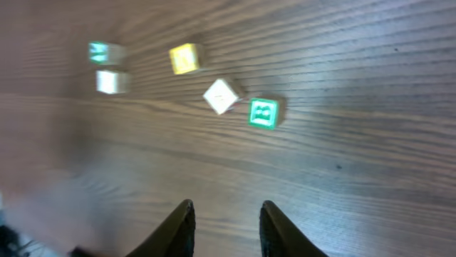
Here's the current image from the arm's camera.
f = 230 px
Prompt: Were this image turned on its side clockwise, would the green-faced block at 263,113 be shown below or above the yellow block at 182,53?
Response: below

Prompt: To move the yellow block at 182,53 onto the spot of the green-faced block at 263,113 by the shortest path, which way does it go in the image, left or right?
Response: right

